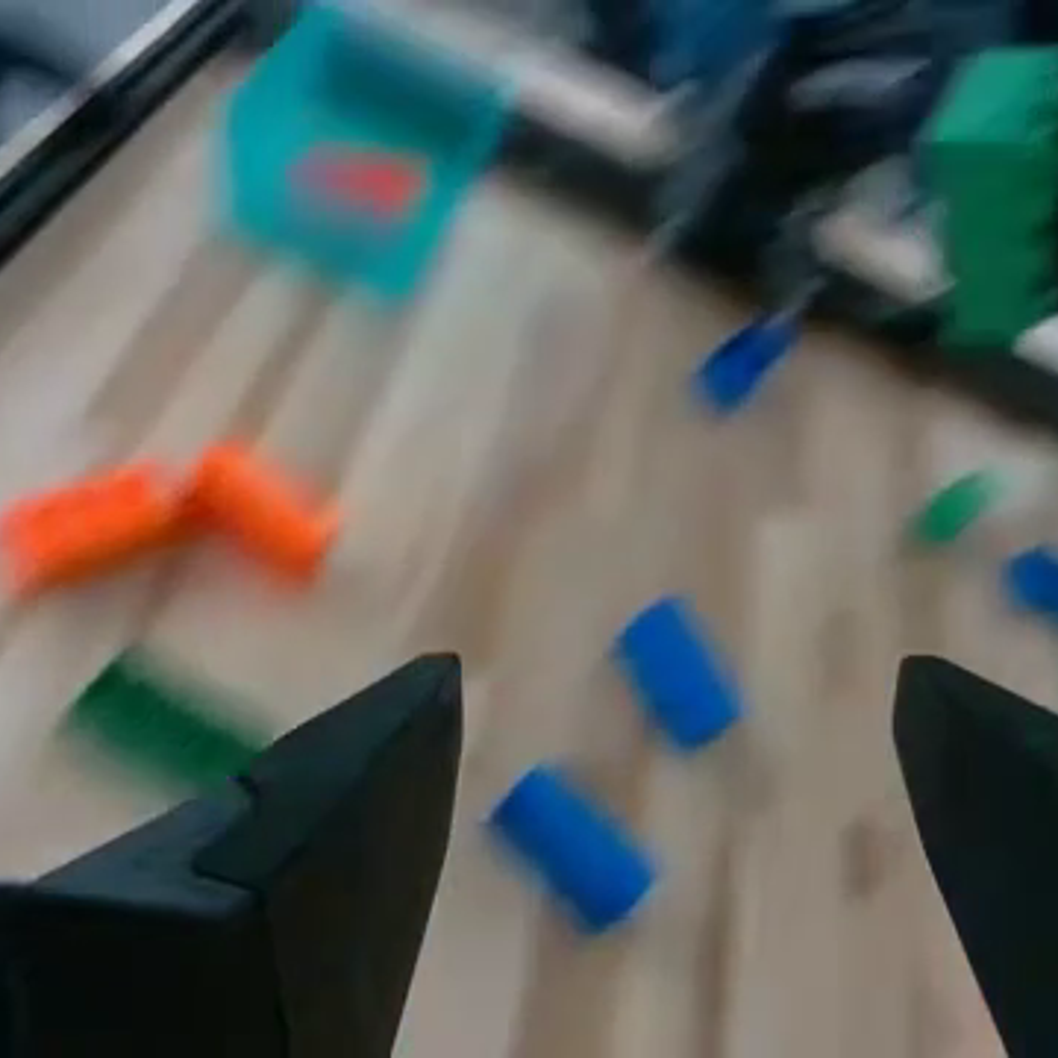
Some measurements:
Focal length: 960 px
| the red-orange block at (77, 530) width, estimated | 38 mm |
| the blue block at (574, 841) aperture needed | 33 mm |
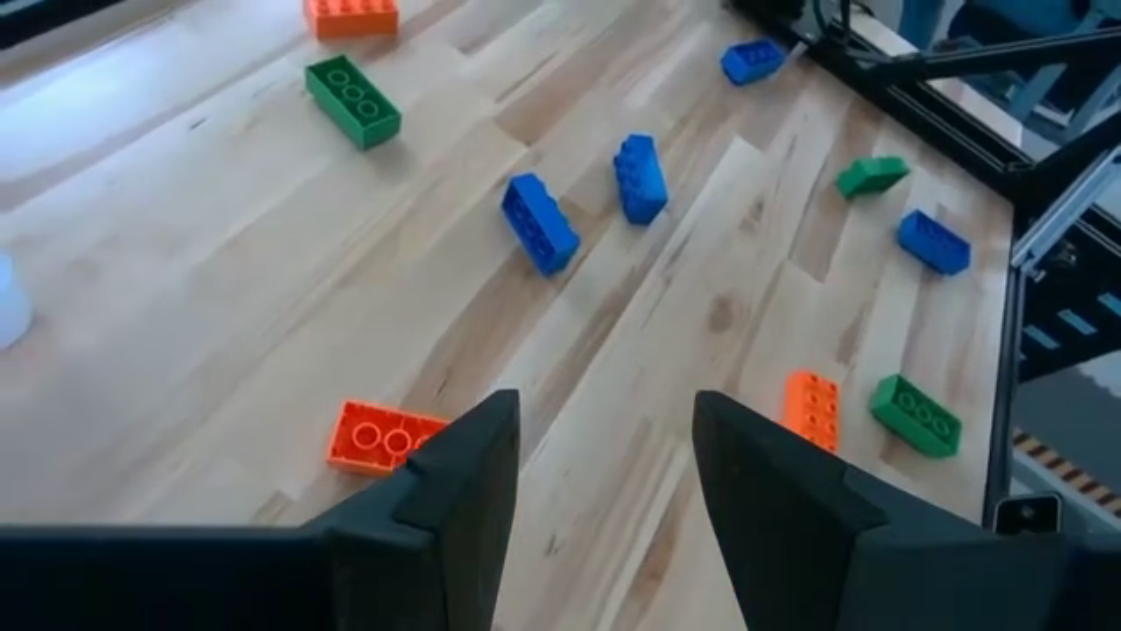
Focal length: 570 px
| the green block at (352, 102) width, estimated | 37 mm |
